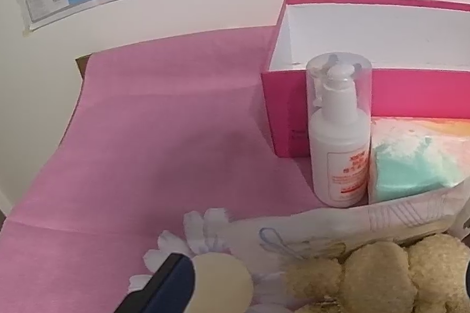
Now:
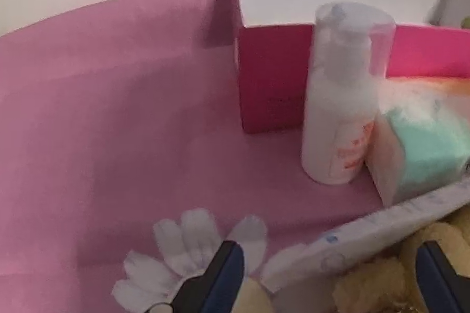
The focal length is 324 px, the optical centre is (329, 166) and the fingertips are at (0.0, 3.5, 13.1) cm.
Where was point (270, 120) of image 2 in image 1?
[294, 147]
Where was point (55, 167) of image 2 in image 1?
[127, 162]
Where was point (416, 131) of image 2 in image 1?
[395, 164]
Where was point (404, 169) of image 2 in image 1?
[375, 196]
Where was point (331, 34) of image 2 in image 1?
[321, 79]
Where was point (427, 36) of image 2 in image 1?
[434, 78]
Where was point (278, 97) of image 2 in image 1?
[301, 129]
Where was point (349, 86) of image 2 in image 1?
[335, 123]
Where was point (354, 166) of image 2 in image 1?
[352, 191]
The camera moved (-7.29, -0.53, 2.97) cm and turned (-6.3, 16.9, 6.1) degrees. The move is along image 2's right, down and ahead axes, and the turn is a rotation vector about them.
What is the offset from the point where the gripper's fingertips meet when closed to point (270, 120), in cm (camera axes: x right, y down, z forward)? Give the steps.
Same point in image 1: (294, 147)
Lens distortion: small
With the camera's turn undone = (294, 147) rotated by (6.3, -16.9, -6.1) degrees = (186, 117)
Disparity in x = 186 − 270 = -84 px
Pixels from centre = 186 − 329 = -143 px
Depth = (focal length × move right − pixels from centre × move ahead) ÷ disparity = (324 × (-7.29) − (-143) × 2.97) ÷ (-84) = (-2361.96 − (-424.71)) ÷ (-84) = -1937.25 ÷ (-84) = 23.1 cm
Right of the camera ≈ -4.3 cm
Down from the camera ≈ -3.4 cm
Offset = (right, down, depth) − fingertips = (-4.3, -3.4, 23.1) − (0.0, 3.5, 13.1) = (-4.3, -6.9, 10.0) cm
Would the fingertips close on that exact spot? no
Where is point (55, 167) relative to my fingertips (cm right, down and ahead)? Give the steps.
Same point in image 1: (127, 162)
Lens distortion: too large to triangulate
Depth by eye ≈ 19.4 cm
Right of the camera ≈ -22.4 cm
Down from the camera ≈ 0.1 cm
Offset = (right, down, depth) − fingertips = (-22.4, 0.1, 19.4) − (0.0, 3.5, 13.1) = (-22.4, -3.4, 6.3) cm
Would the fingertips close on that exact spot? no
